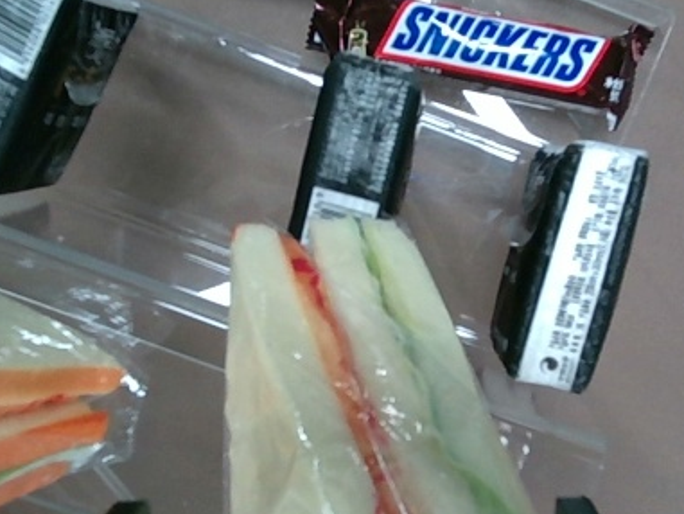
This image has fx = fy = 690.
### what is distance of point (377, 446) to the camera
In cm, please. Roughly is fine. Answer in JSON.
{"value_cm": 14}

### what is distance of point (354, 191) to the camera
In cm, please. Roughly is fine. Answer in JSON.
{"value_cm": 20}

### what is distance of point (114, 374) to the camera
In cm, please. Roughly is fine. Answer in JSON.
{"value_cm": 21}

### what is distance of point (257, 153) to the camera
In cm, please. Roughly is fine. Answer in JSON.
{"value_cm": 35}

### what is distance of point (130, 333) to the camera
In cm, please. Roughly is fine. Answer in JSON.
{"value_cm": 24}

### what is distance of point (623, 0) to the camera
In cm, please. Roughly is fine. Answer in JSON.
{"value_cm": 32}

